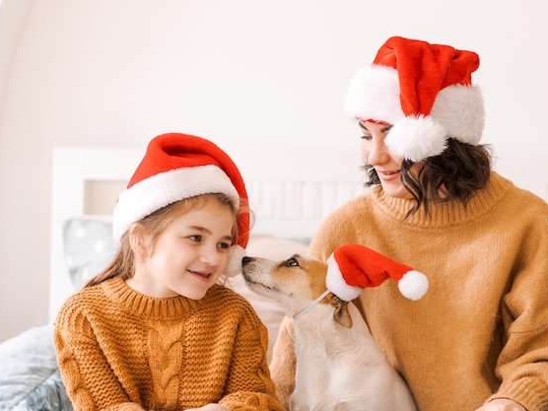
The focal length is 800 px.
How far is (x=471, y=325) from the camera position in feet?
4.75

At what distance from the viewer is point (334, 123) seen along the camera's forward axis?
2.49 meters

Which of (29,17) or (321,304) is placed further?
(29,17)

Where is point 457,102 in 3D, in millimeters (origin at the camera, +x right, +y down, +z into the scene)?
(319, -178, 1384)

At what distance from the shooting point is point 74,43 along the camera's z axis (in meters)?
2.58

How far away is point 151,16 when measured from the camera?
2537 millimetres

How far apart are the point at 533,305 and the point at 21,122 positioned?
183cm

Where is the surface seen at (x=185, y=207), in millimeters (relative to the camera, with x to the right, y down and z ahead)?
(-147, 3, 1338)

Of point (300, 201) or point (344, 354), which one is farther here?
point (300, 201)

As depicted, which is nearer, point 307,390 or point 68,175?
point 307,390

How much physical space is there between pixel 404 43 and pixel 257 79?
1146 mm

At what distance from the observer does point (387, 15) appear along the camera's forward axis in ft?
7.96

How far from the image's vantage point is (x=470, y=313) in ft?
4.74

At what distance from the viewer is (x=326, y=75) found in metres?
2.47

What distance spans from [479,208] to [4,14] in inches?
65.6

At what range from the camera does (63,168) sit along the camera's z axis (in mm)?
2475

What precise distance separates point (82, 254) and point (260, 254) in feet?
1.87

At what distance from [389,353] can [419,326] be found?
82 millimetres

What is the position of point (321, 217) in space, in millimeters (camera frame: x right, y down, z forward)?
(143, 35, 2385)

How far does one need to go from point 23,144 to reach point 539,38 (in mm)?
1659

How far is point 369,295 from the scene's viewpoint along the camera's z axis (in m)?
1.53
